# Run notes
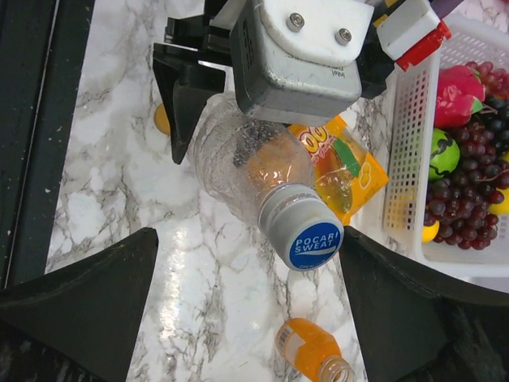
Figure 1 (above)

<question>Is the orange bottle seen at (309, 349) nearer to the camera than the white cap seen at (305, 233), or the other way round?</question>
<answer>The white cap.</answer>
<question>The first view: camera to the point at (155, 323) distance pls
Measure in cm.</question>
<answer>39.7 centimeters.</answer>
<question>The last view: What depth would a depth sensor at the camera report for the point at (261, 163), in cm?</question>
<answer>16.3 centimeters.</answer>
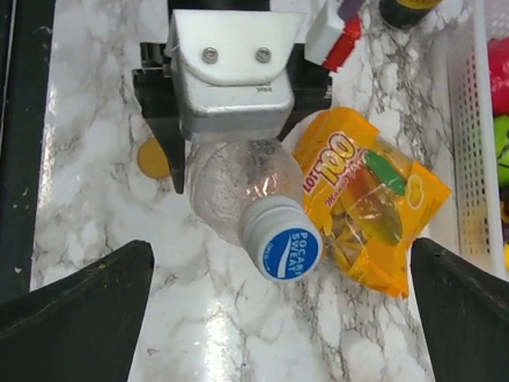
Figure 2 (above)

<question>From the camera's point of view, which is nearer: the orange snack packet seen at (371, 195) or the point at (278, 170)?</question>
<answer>The point at (278, 170).</answer>
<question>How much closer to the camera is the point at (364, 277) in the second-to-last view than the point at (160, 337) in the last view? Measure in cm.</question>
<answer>33.7 centimeters.</answer>
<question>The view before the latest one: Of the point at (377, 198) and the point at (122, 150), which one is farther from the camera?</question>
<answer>The point at (377, 198).</answer>
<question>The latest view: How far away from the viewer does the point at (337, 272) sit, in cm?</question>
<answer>49.1 centimeters.</answer>
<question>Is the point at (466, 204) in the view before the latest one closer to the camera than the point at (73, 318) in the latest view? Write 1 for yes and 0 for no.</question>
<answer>0</answer>
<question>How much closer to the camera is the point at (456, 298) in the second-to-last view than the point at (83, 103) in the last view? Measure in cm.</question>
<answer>39.4 centimeters.</answer>
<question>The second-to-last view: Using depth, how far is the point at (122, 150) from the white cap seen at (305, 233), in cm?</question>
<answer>31.6 centimeters.</answer>
